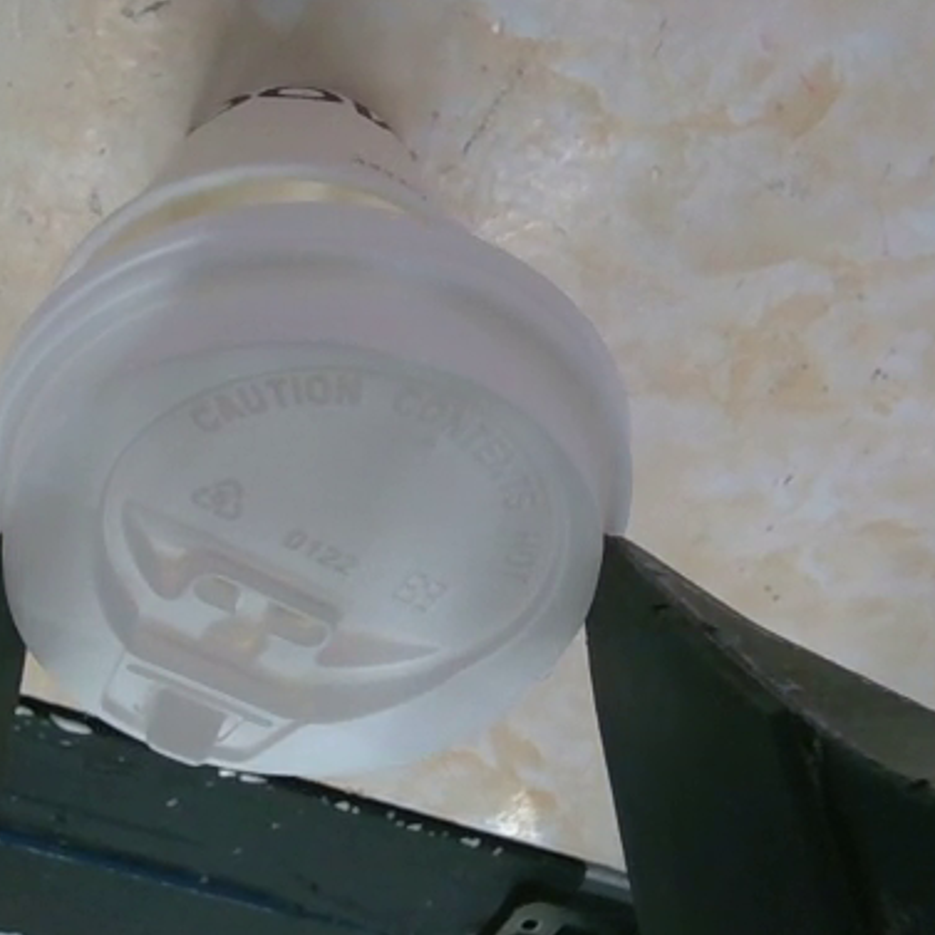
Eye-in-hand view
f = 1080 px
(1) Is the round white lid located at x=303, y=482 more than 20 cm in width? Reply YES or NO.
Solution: NO.
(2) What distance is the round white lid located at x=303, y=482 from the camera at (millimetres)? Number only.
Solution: 129
